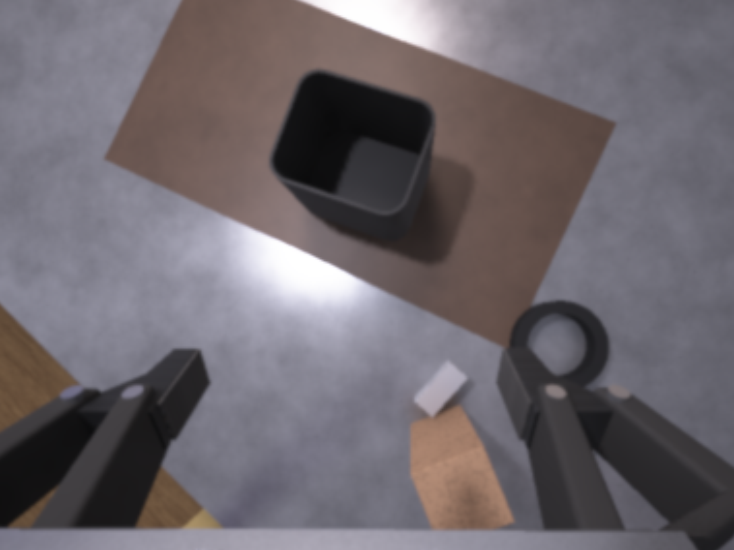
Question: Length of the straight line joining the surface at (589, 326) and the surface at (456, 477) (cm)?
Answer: roughly 24.6 cm

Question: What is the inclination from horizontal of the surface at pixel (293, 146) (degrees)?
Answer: roughly 90°

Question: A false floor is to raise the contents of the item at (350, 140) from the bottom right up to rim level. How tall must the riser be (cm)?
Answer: roughly 11.4 cm

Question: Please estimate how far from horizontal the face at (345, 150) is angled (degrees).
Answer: roughly 0°

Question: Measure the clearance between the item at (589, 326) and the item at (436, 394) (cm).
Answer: roughly 6.1 cm

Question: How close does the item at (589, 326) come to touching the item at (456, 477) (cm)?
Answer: roughly 8.4 cm

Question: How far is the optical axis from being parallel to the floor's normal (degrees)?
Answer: roughly 10°

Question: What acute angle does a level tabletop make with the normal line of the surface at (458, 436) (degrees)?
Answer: roughly 0°

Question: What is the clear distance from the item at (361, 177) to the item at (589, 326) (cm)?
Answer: roughly 17.6 cm

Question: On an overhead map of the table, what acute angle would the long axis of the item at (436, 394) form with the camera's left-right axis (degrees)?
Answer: roughly 48°

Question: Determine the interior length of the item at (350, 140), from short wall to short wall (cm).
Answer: roughly 14.2 cm

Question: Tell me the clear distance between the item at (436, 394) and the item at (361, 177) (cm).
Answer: roughly 16.5 cm

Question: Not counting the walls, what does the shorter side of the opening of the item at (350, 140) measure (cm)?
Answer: roughly 11.5 cm

